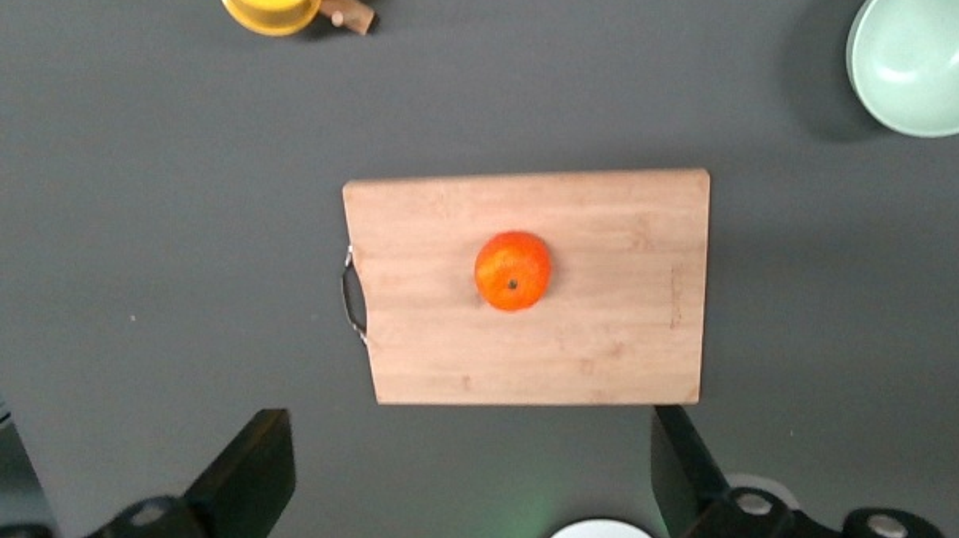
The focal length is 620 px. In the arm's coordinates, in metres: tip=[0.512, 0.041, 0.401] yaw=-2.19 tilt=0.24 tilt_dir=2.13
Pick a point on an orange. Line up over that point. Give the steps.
Orange: pixel (513, 262)
Where the gripper would land: (543, 144)
Offset right in the picture ~ -0.023 m
Offset up in the picture ~ -0.088 m
Picture right, in the arm's axes = (cos(yaw), sin(yaw)) = (cos(-2.19), sin(-2.19)) = (-0.580, -0.814)
Picture up, in the arm's axes = (-sin(yaw), cos(yaw)) = (0.814, -0.580)
Move = offset right * picture right + offset up * picture up = -0.023 * (-0.580, -0.814) + (-0.088) * (0.814, -0.580) = (-0.058, 0.070) m
Target = tip + move = (0.512, 0.041) + (-0.058, 0.070) = (0.454, 0.111) m
Length of the move = sqrt((-0.058)**2 + 0.070**2) = 0.091 m
Lined up already (within 0.02 m)? 0.091 >= 0.02, so no
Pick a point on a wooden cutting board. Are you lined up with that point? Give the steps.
Wooden cutting board: pixel (612, 335)
Where the gripper would land: (543, 144)
Offset right in the picture ~ 0.065 m
Offset up in the picture ~ -0.184 m
Picture right, in the arm's axes = (cos(yaw), sin(yaw)) = (cos(-2.19), sin(-2.19)) = (-0.580, -0.814)
Picture up, in the arm's axes = (-sin(yaw), cos(yaw)) = (0.814, -0.580)
Move = offset right * picture right + offset up * picture up = 0.065 * (-0.580, -0.814) + (-0.184) * (0.814, -0.580) = (-0.187, 0.054) m
Target = tip + move = (0.512, 0.041) + (-0.187, 0.054) = (0.325, 0.095) m
Length of the move = sqrt((-0.187)**2 + 0.054**2) = 0.195 m
Lined up (within 0.02 m)? 0.195 >= 0.02, so no
